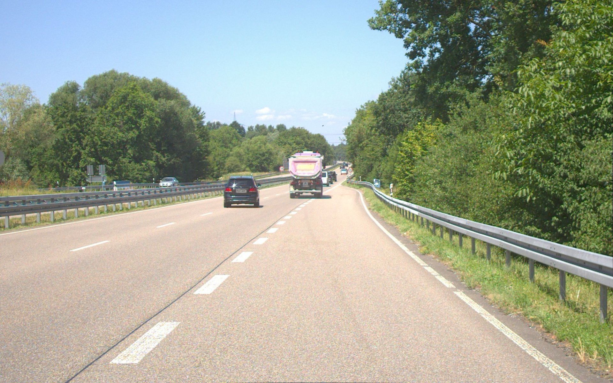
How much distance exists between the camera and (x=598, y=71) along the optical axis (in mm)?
18240

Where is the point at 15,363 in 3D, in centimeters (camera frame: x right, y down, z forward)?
(-247, 149, 934)

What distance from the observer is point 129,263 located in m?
21.0

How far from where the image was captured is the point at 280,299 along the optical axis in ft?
47.3

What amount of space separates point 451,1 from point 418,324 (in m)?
27.2

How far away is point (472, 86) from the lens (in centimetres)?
3697

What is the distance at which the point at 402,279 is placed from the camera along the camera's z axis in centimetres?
1752

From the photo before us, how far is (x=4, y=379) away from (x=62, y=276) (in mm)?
9602

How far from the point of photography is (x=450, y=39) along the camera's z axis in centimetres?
3640

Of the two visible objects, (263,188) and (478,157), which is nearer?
(478,157)

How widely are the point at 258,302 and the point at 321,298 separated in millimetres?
922

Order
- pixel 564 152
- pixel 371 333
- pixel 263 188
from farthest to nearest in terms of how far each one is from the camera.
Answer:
pixel 263 188 > pixel 564 152 > pixel 371 333

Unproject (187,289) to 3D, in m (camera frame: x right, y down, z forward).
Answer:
(-1.69, 1.46, 15.79)

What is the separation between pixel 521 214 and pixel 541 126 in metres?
2.94

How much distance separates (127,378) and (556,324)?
189 inches

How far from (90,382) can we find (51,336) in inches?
114

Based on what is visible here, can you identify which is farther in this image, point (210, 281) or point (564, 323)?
point (210, 281)

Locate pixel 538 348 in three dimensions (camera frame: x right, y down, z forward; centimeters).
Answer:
(221, 150, 1031)

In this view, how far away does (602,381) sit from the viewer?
8566 millimetres

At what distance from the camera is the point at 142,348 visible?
1015 cm

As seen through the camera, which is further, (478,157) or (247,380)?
(478,157)

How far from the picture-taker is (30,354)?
31.8 feet

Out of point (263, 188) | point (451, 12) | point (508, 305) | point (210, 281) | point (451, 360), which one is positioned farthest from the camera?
point (263, 188)
